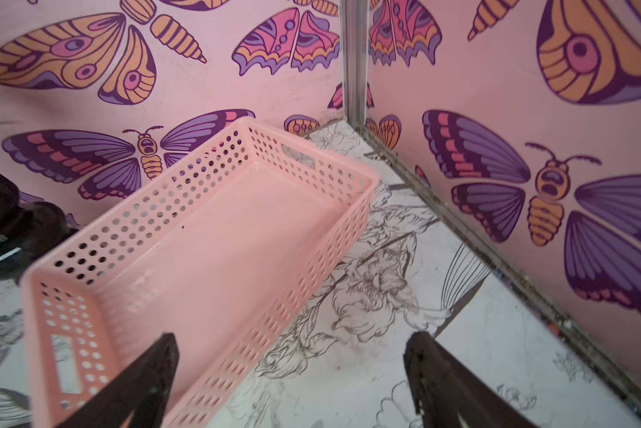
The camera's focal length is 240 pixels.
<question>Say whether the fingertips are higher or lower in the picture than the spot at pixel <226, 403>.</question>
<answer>higher</answer>
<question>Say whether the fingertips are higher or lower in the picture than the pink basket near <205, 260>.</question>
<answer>lower</answer>
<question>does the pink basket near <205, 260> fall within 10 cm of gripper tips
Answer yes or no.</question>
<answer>no</answer>
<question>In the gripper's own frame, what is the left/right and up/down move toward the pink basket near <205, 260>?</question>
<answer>12.5 cm to the left and 12.0 cm down</answer>
